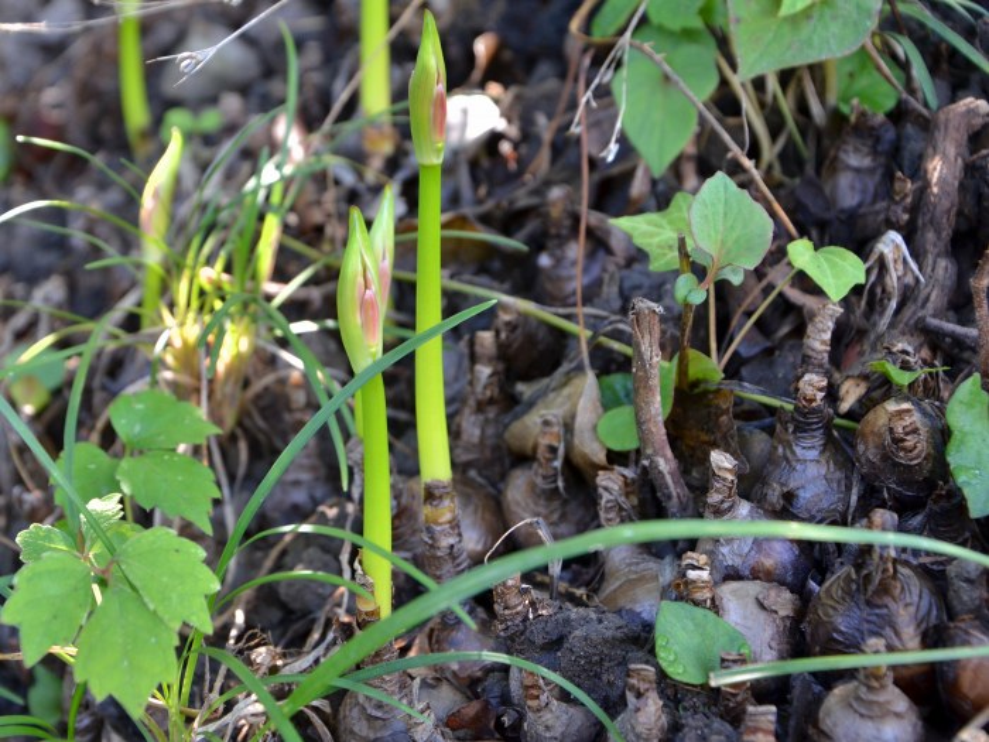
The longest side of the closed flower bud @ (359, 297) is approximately 4.2 cm.
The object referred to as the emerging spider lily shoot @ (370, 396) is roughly 10.8 cm long.
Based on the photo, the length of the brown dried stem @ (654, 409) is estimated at 6.3 cm.
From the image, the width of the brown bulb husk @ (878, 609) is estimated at 3.4 cm.
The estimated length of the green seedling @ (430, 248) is 12.6 cm.
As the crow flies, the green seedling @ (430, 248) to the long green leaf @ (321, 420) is 5.8 cm.
